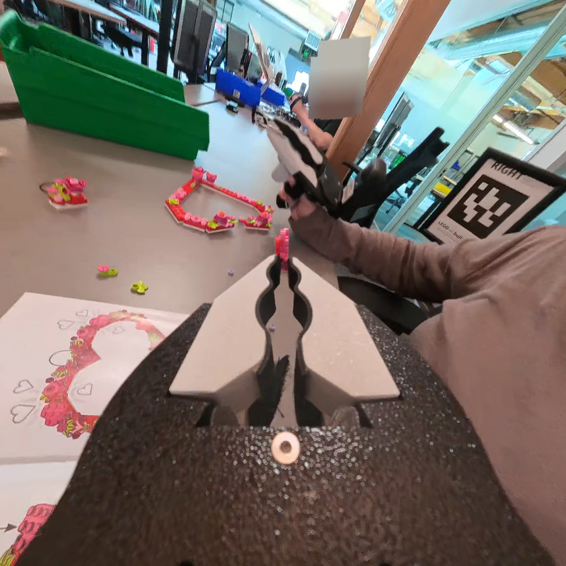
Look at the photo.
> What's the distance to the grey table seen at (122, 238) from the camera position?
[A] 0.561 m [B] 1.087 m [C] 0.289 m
C
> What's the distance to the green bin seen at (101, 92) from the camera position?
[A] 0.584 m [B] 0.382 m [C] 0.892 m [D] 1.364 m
B
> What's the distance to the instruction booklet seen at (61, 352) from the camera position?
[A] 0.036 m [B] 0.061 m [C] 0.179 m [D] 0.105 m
C
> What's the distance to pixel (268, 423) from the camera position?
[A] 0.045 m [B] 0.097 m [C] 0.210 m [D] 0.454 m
C
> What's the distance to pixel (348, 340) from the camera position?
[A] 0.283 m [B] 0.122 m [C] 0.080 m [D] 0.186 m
C
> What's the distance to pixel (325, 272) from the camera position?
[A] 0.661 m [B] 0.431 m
B
